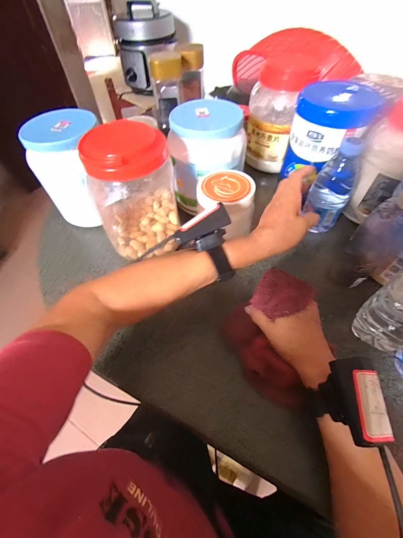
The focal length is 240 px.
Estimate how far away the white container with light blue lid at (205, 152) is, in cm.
43.8
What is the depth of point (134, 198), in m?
0.331
